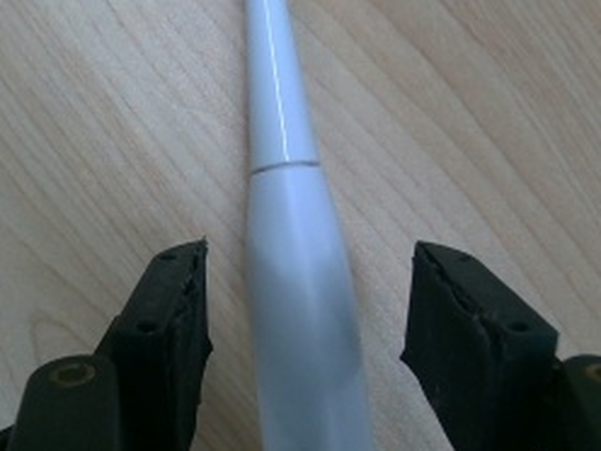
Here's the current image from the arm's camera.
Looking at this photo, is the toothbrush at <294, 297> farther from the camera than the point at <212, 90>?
Nope
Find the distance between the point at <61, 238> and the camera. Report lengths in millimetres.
122
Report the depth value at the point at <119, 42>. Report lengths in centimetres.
12.7
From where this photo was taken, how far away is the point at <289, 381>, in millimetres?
91
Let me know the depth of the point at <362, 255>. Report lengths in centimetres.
13.3
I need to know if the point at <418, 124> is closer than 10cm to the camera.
Nope
